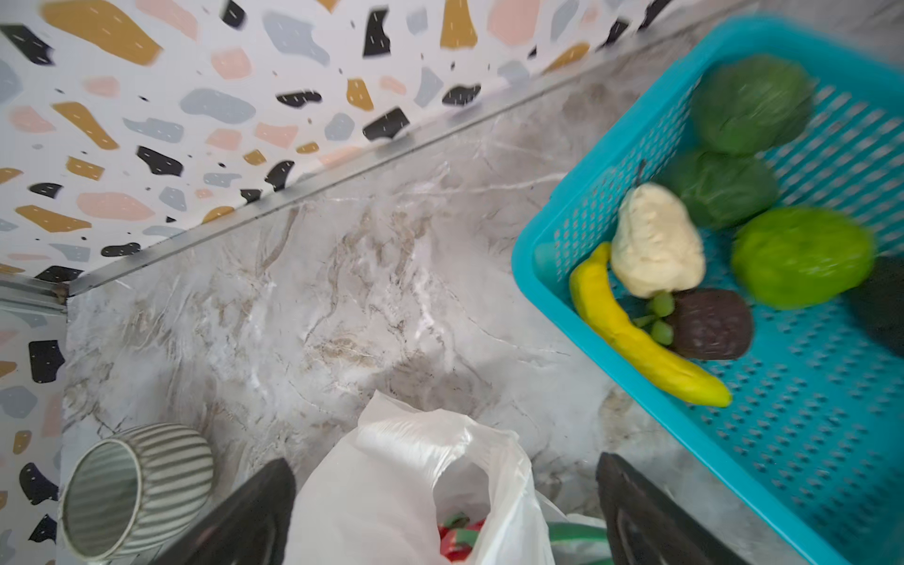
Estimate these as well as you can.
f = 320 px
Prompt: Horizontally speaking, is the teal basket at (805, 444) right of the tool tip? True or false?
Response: True

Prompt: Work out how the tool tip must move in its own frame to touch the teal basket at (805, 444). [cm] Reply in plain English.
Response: The gripper should go 28.4 centimetres right, 11.8 centimetres down and 11.0 centimetres forward.

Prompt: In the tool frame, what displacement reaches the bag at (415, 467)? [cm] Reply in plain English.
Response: Using the gripper's own axes, the move from the fingertips to the bag at (415, 467) is 2.0 centimetres left, 12.1 centimetres down and 9.6 centimetres forward.

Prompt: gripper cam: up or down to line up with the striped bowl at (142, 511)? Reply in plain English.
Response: Direction: down.

